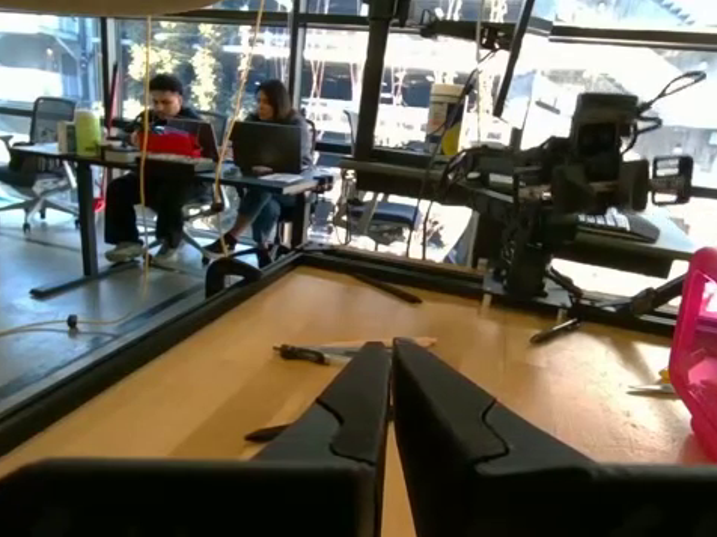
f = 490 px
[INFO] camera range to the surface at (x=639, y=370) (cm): 59
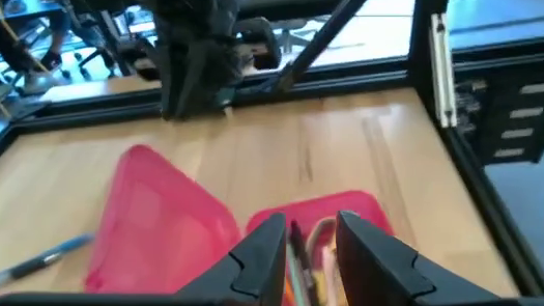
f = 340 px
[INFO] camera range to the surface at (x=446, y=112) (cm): 46
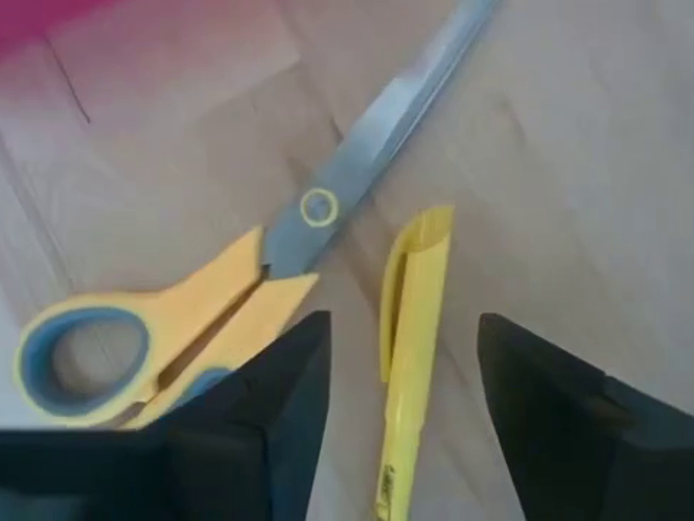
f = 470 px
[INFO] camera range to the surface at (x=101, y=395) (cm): 14
